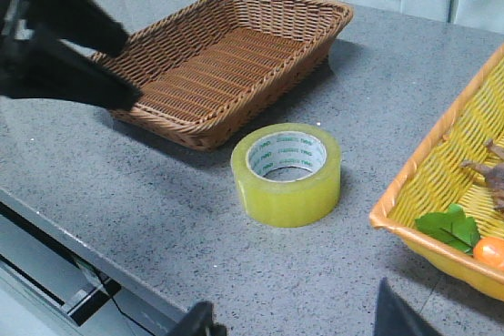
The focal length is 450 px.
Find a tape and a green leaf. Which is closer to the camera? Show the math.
Tape: at (282, 204), depth: about 42.4 cm
Green leaf: at (451, 227), depth: about 36.1 cm
Depths: 36.1 < 42.4
Answer: green leaf
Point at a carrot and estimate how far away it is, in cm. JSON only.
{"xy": [502, 254], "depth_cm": 34.8}
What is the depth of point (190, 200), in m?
0.48
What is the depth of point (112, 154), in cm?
54.9
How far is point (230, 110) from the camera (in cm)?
48.3
